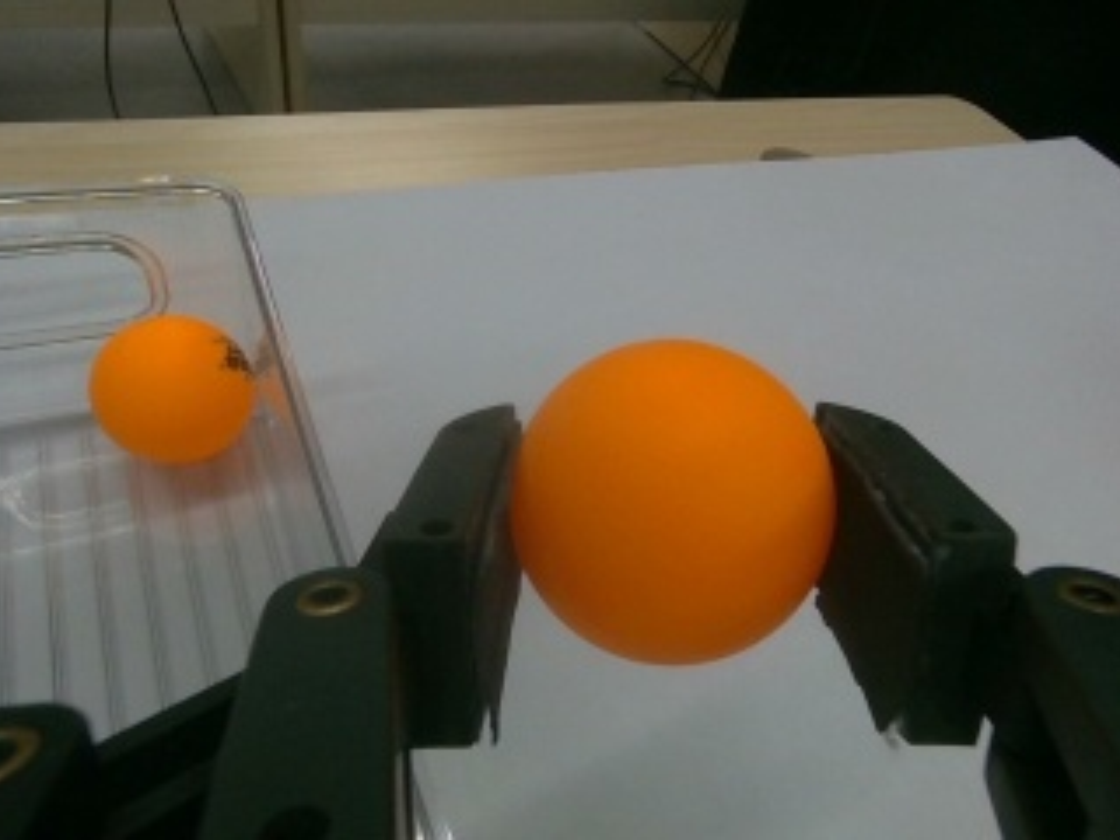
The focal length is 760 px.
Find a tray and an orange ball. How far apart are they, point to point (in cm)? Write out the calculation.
Tray: pixel (68, 568), depth ≈ 19.2 cm
Orange ball: pixel (670, 502), depth ≈ 7.1 cm
Offset across the image ≈ 14.4 cm
Depth offset = 19.2 − 7.1 = 12.1 cm
Total distance = √(offset across the image² + depth offset²) = √(14.4² + 12.1²) = 18.8 cm
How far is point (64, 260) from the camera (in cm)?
25.9
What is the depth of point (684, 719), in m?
0.203
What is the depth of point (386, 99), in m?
1.645
